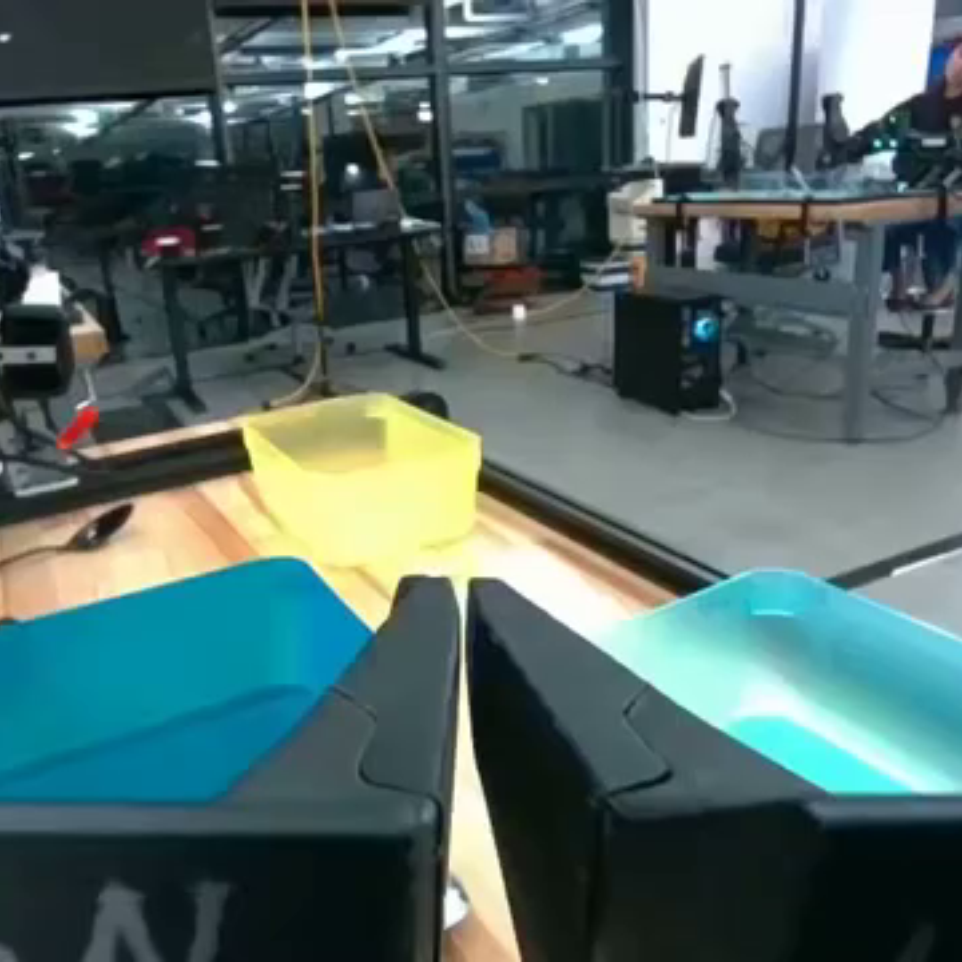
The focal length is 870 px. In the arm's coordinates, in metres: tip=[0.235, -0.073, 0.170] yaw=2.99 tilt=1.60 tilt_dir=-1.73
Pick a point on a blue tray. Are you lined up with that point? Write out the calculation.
Blue tray: pixel (875, 704)
Spot straight below the gripper: below the picture
Error right in the picture: about 0.174 m
Error up in the picture: about 0.205 m
Picture right, in the arm's axes = (cos(yaw), sin(yaw)) = (cos(2.99), sin(2.99)) = (-0.989, 0.151)
Picture up, in the arm's axes = (-sin(yaw), cos(yaw)) = (-0.151, -0.989)
Move = error right * picture right + error up * picture up = 0.174 * (-0.989, 0.151) + 0.205 * (-0.151, -0.989) = (-0.203, -0.176) m
New position = tip + move = (0.235, -0.073) + (-0.203, -0.176) = (0.032, -0.249) m
Length of the move = sqrt((-0.203)^2 + (-0.176)^2) = 0.269 m
Lined up (within 0.02 m)? 0.269 >= 0.02, so no
